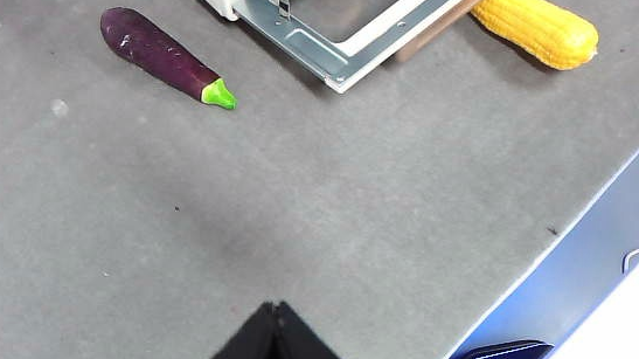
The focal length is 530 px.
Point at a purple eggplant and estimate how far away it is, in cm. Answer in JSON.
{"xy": [131, 35], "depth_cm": 52.5}
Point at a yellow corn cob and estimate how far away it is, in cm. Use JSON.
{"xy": [549, 30], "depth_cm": 47.4}
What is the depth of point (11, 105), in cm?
55.4
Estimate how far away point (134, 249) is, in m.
0.481
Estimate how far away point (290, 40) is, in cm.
48.3
